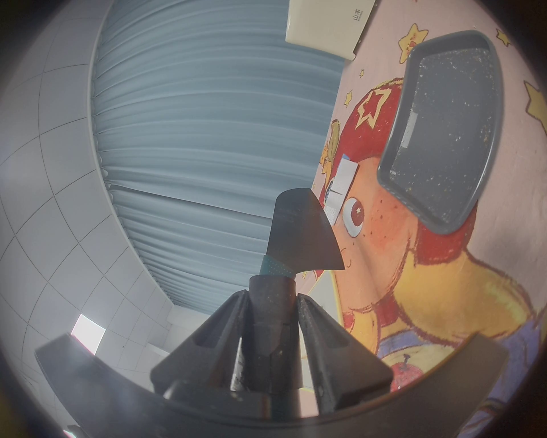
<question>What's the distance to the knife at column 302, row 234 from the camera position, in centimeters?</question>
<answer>Around 12.1 cm.</answer>
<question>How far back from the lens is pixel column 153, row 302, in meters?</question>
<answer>Around 2.148 m.</answer>
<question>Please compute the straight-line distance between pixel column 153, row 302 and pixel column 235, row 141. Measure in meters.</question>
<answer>Around 3.262 m.</answer>
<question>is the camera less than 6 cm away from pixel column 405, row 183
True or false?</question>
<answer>False.</answer>
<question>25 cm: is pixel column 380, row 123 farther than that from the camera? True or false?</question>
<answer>False.</answer>
